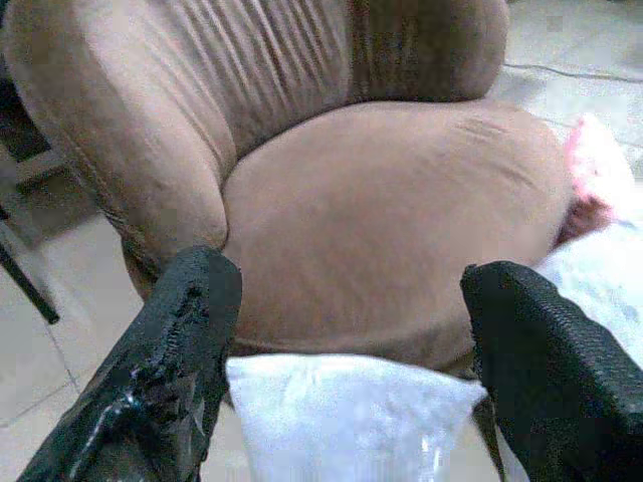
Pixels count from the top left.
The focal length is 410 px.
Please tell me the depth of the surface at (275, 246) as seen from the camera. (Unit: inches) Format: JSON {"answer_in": 22}
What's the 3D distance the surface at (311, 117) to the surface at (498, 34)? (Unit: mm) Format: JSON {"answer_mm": 404}
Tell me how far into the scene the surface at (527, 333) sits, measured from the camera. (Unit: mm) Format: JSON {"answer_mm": 76}
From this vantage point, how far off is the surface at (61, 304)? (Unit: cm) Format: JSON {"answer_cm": 106}
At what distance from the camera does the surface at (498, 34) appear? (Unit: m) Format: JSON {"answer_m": 0.81}
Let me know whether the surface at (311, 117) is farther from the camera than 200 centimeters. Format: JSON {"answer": false}
